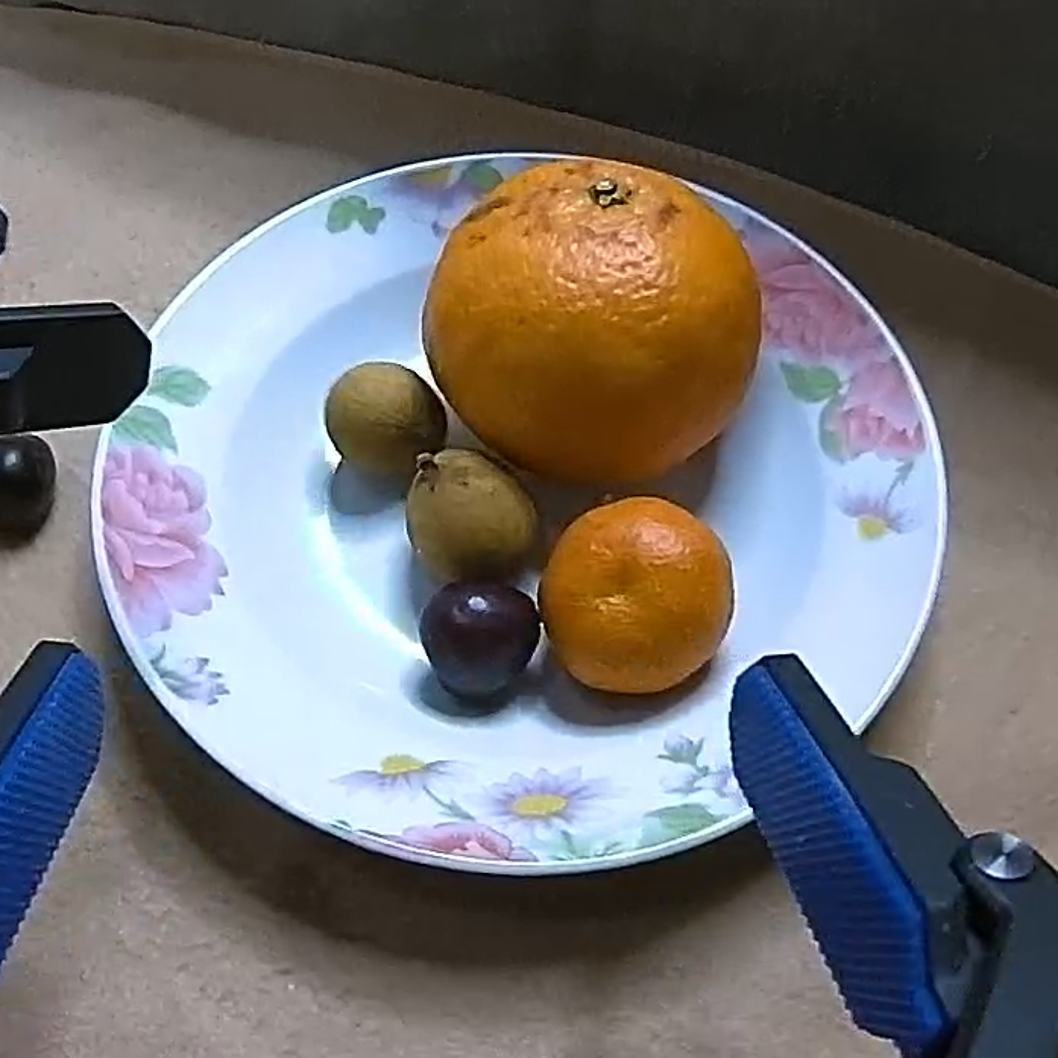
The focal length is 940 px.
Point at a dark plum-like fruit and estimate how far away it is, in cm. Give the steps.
Pixel: (480, 639)
Edges: (422, 647), (538, 647)
Apparent size = 538 − 422 = 116 px
Physical size ≈ 2.2 cm
Distance = focal length × physical size / apparent size = 940 × 2.2 / 116 = 17.8 cm
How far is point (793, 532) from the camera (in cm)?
18.5
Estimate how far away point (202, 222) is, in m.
0.282
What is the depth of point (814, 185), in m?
0.242
